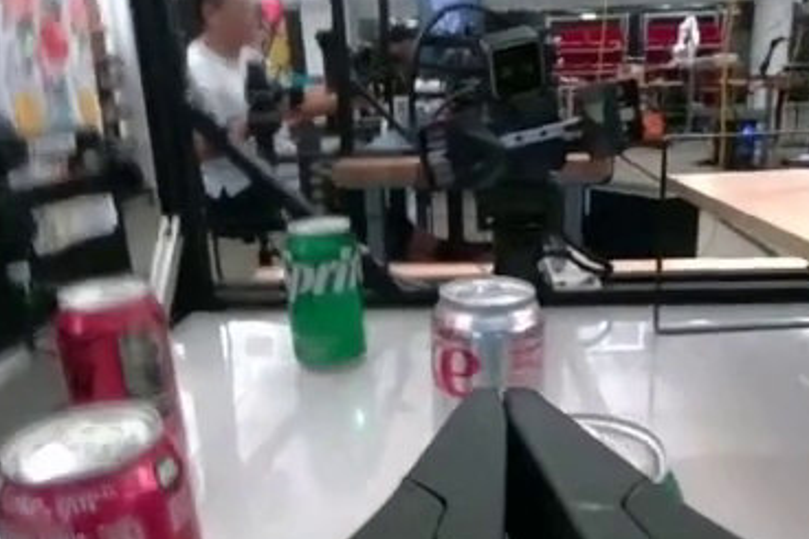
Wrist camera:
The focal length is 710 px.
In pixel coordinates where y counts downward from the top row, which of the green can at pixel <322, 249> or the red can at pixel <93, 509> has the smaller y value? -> the green can
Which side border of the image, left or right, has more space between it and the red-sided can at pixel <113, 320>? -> right
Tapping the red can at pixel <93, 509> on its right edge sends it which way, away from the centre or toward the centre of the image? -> away from the centre
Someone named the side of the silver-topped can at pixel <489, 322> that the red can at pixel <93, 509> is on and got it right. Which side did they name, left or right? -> left
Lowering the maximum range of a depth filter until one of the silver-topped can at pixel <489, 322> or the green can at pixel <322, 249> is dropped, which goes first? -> the green can
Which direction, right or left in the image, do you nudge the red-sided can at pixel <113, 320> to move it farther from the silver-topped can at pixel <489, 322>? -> left
